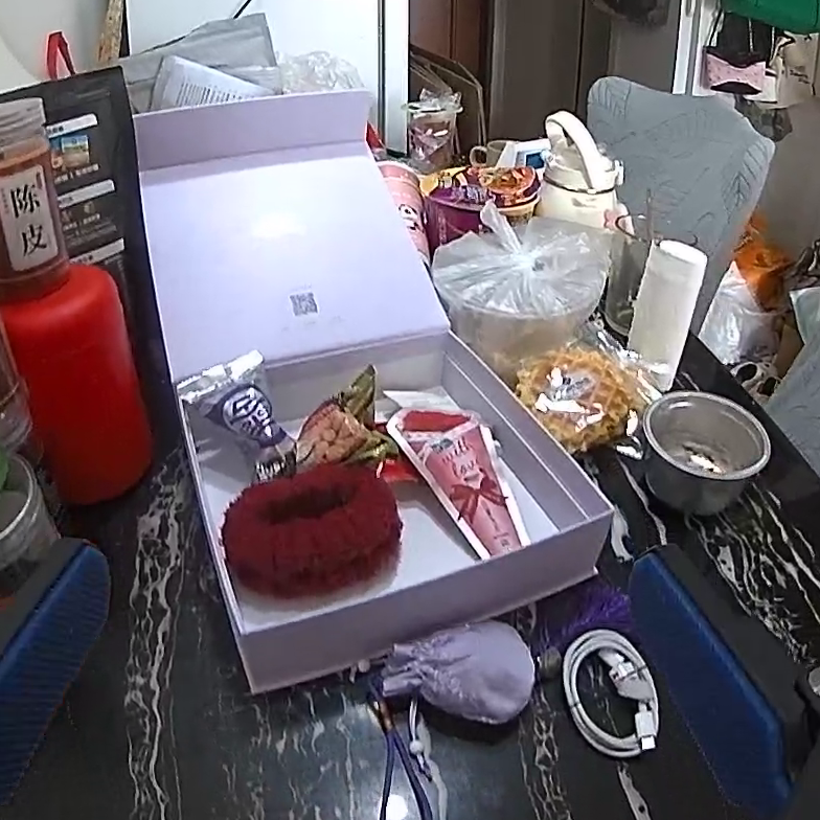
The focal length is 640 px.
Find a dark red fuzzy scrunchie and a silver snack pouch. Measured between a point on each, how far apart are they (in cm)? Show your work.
Dark red fuzzy scrunchie: pixel (313, 529), depth ~ 34.5 cm
Silver snack pouch: pixel (241, 410), depth ~ 42.1 cm
Difference across the image ~ 8.0 cm
Depth difference = 42.1 - 34.5 = 7.6 cm
Distance = sqrt(difference across the image**2 + depth difference**2) = sqrt(8.0**2 + 7.6**2) = 11.0 cm
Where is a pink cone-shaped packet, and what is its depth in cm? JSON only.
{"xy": [465, 478], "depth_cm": 40.6}
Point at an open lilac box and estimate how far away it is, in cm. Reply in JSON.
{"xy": [560, 488], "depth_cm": 39.4}
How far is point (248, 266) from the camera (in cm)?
50.5
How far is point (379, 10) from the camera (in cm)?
102.1
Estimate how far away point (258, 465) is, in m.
0.412
